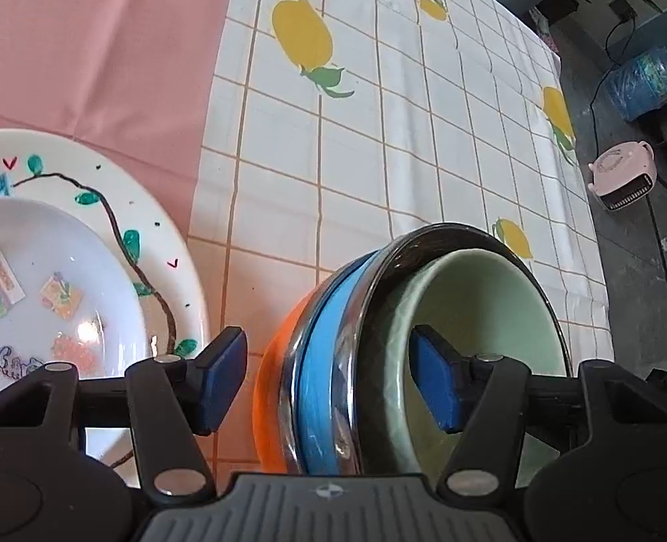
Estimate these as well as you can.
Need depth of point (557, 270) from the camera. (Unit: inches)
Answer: Close to 15.6 inches.
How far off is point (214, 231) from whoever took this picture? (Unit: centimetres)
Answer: Roughly 22.3 centimetres.
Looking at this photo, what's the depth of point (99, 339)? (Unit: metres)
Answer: Somewhere near 0.161 metres.
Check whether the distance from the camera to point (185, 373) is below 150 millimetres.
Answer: yes
